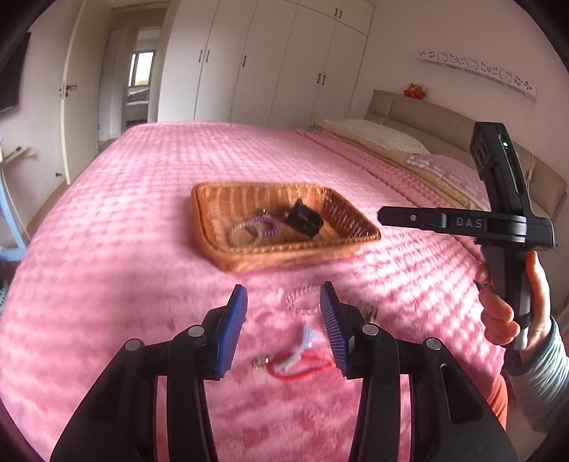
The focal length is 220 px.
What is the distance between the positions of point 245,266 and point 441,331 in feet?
1.07

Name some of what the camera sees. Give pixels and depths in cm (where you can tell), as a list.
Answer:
- pink bedspread (142, 213): 33.6 cm
- red cord bracelet (306, 366)

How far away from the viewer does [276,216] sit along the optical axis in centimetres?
41.1

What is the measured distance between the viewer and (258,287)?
276mm

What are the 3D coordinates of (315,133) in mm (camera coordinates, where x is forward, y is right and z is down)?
(1447, 226, -729)

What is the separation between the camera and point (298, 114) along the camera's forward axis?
6.908 ft

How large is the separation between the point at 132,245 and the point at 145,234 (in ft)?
0.11

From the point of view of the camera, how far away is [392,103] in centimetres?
151.7

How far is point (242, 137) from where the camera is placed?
96.5 centimetres

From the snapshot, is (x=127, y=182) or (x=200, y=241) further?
(x=127, y=182)

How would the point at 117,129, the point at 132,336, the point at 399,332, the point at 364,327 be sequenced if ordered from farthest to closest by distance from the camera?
the point at 117,129 > the point at 399,332 > the point at 132,336 > the point at 364,327

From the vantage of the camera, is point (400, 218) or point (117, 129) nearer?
point (400, 218)

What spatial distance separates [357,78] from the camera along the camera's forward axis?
79.55 inches

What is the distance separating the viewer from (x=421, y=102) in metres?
1.29

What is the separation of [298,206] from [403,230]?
341 millimetres

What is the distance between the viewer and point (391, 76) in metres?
1.59

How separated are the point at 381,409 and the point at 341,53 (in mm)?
2760

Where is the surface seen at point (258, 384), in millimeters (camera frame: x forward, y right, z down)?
(172, -24, 142)
